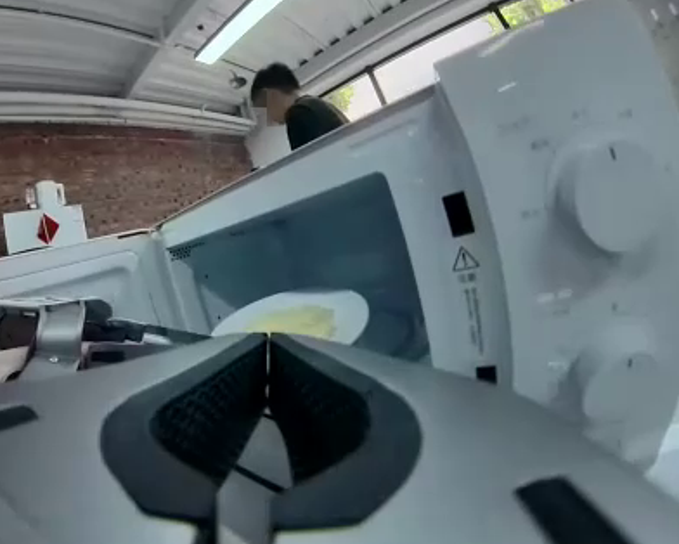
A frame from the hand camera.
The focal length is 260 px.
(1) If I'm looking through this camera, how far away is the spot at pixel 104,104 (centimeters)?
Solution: The spot at pixel 104,104 has a depth from the camera of 126.7 centimeters.
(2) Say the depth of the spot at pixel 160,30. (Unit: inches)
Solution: The camera is separated from the spot at pixel 160,30 by 41.2 inches.
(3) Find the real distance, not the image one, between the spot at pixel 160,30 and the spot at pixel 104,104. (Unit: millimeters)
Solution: The spot at pixel 104,104 lies at a distance from the spot at pixel 160,30 of about 816 millimeters.
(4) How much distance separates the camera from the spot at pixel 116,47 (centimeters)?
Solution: In this image, the depth of the spot at pixel 116,47 is roughly 100.3 centimeters.
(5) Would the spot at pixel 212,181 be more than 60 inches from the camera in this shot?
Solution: yes
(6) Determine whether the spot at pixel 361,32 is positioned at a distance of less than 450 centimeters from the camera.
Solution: yes
